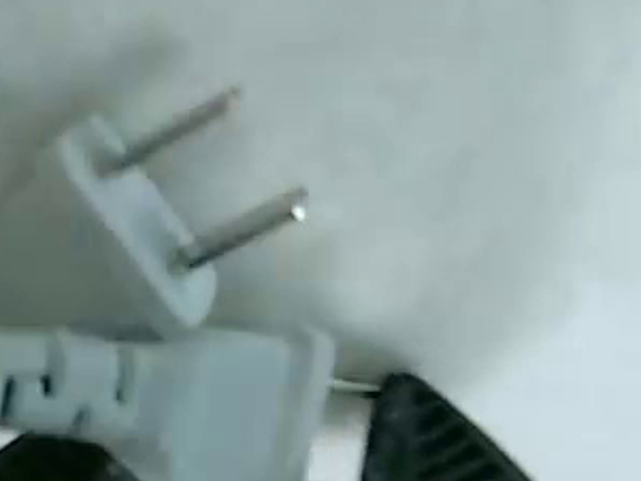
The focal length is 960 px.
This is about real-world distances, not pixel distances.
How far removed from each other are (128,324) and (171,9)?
0.04m

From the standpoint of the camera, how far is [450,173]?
127mm

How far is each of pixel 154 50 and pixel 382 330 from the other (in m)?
0.05

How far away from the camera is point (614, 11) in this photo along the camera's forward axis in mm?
122

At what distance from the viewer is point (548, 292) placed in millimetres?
136

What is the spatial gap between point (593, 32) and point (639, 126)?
14 millimetres

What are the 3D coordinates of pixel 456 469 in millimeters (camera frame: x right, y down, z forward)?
(16, 26, 111)

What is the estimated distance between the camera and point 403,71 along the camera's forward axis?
4.76 inches

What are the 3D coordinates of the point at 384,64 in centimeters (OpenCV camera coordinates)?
(0.8, -2.1, 12.0)

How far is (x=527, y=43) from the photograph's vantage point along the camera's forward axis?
0.399 ft

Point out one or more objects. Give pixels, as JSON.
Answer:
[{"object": "loose plug", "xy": [133, 222]}]

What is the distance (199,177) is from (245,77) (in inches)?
0.55

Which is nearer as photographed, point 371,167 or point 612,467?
point 371,167

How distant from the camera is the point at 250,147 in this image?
0.12 meters

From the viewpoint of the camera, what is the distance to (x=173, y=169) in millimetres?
121

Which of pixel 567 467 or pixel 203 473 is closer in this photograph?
pixel 203 473

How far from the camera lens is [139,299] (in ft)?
0.37
